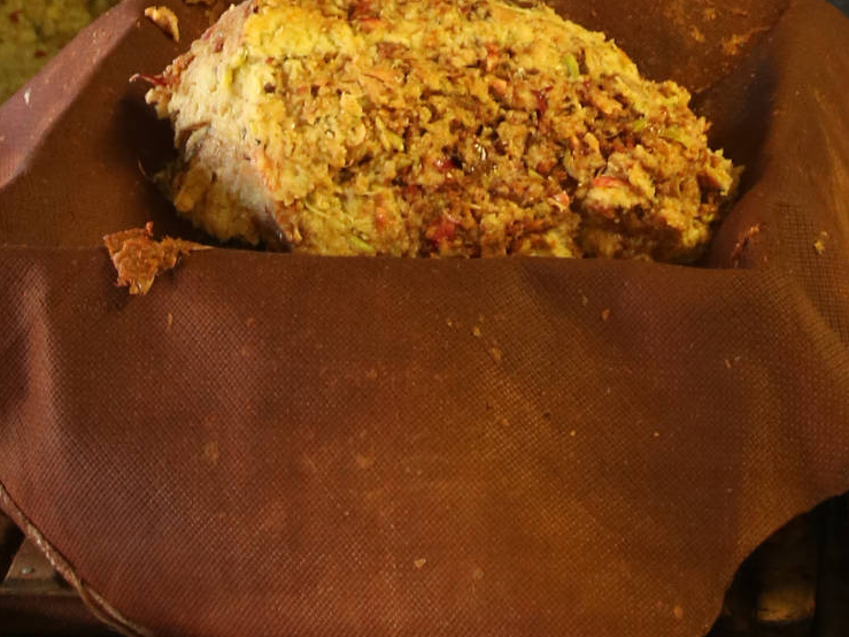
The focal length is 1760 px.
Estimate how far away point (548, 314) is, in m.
1.28
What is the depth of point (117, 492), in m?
1.25
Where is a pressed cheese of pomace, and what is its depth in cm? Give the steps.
Position in the image: (430, 129)
Opposite edges: (148, 91), (735, 170)
Apparent size = sqrt((735 - 148)**2 + (170 - 91)**2) = 592 px
Physical size ~ 50.0 cm
Depth = focal length * physical size / apparent size = 1760 * 50.0 / 592 = 148.6 cm
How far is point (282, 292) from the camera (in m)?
1.28
